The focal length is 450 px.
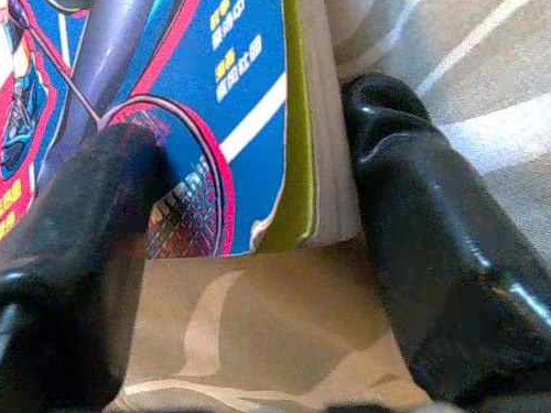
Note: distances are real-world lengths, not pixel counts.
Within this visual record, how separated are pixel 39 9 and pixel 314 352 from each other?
12.6cm

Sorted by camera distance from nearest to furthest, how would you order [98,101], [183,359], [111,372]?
[111,372] < [98,101] < [183,359]

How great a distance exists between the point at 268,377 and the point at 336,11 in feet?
0.291

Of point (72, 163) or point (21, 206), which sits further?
point (21, 206)

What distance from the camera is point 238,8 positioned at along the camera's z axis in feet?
0.261

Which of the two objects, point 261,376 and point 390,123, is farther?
point 261,376

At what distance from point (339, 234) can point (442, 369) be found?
0.084ft

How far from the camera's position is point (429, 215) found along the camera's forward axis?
66 mm

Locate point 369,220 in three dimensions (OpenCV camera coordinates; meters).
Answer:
(0.017, 0.003, 0.082)

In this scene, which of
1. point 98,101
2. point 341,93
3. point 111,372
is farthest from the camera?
point 98,101

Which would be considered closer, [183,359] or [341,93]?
[341,93]

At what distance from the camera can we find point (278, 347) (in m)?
0.111

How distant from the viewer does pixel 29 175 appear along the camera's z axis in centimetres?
13.4

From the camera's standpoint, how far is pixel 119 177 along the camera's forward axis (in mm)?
69

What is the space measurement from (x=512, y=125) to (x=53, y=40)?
0.393 feet

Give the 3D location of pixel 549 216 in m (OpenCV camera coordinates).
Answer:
(0.045, 0.002, 0.075)

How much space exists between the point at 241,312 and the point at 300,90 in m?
0.060

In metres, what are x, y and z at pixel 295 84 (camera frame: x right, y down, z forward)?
(0.003, -0.020, 0.073)

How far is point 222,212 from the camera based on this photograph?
0.083 meters

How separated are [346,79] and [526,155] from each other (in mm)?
35

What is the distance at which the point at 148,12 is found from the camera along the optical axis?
0.315ft

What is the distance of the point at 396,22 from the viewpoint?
3.32 inches

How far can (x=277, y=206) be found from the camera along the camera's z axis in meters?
0.075
